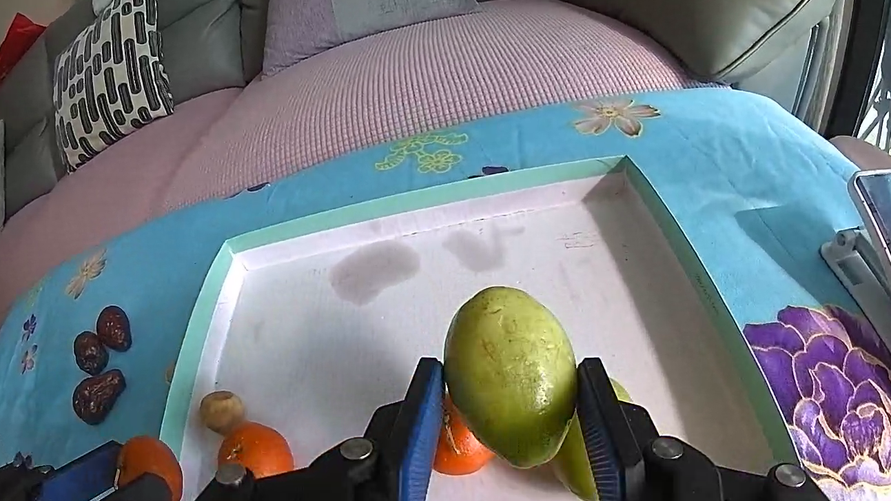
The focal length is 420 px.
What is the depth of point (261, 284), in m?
0.26
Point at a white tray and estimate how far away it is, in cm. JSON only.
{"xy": [318, 326], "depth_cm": 23.1}
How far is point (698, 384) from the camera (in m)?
0.18
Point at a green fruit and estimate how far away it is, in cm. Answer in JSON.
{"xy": [509, 366], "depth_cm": 10.4}
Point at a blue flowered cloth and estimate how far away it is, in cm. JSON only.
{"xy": [754, 189], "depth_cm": 26.6}
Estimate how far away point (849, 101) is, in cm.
66.8
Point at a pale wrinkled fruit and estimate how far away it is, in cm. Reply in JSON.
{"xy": [222, 411], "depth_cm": 17.5}
